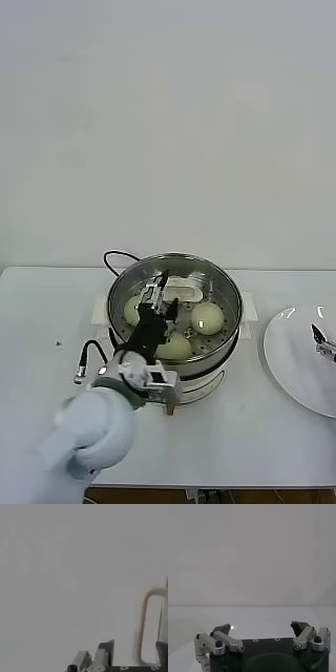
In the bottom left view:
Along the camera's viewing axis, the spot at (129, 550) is 519 millimetres out.
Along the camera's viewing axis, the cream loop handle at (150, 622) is 498 millimetres out.
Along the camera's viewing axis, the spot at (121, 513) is 530 millimetres out.
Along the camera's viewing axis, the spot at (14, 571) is 528 millimetres out.
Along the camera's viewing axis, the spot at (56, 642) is 504 millimetres out.
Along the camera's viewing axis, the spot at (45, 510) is 538 millimetres out.
